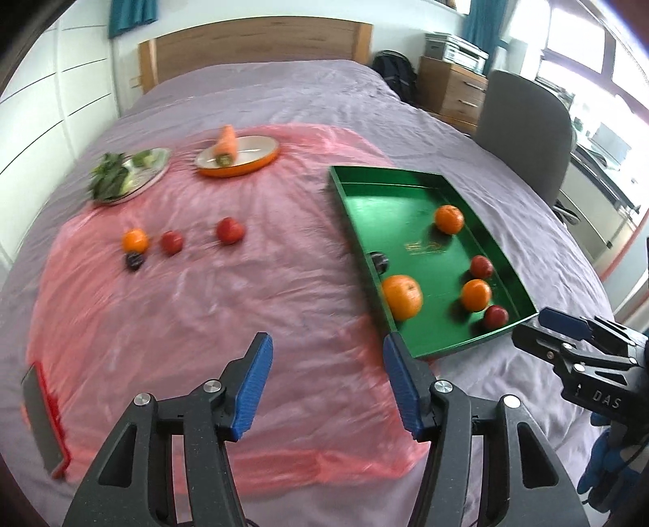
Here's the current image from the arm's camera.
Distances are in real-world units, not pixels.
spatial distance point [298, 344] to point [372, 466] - 0.126 m
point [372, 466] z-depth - 0.150 m
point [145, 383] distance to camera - 0.172 m
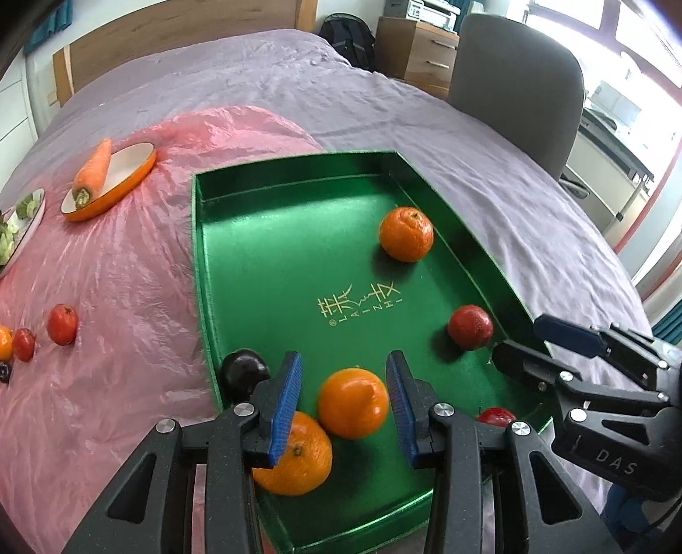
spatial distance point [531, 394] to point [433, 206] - 0.192 m
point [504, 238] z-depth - 0.250 m
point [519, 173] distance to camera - 0.362 m
